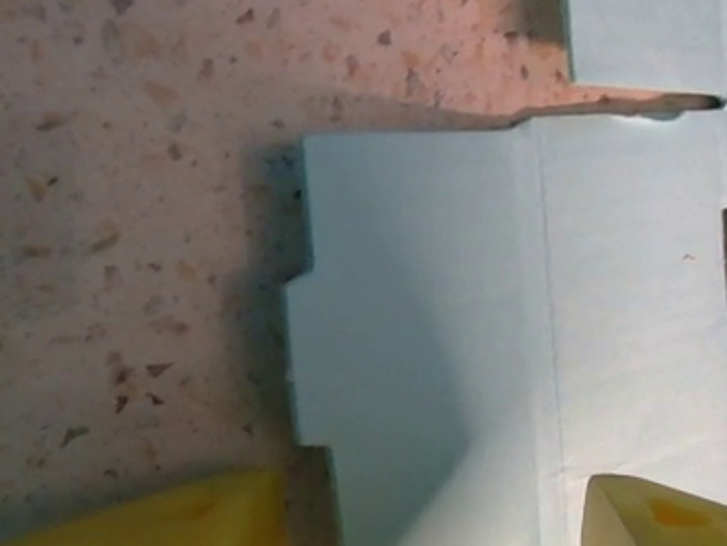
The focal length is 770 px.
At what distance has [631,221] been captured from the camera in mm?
122

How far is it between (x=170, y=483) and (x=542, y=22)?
84 mm

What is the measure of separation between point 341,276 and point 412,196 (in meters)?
0.015

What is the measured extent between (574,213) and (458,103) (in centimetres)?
2.6

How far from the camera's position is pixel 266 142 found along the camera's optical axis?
95 mm

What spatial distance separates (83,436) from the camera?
88 mm

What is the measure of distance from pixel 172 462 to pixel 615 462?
7.0 cm

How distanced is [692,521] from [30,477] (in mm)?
69

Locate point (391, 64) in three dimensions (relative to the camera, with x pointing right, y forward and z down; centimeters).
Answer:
(0.4, 10.3, -2.8)

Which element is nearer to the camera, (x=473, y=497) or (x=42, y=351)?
(x=42, y=351)

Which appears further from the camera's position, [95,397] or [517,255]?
[517,255]

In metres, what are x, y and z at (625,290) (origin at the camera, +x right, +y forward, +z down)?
(0.042, 0.122, 0.003)

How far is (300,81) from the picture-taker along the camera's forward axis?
9.7 cm

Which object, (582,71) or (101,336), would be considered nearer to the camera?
(101,336)

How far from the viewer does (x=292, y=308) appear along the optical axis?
0.097m

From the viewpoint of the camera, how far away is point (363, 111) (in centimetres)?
10.1

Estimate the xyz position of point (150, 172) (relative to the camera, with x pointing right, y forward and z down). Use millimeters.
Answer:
(-24, 89, -12)

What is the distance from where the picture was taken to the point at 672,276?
12.7 cm

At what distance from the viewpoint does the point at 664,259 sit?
0.413 ft

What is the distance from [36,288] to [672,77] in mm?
102

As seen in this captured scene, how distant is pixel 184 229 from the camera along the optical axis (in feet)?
0.300
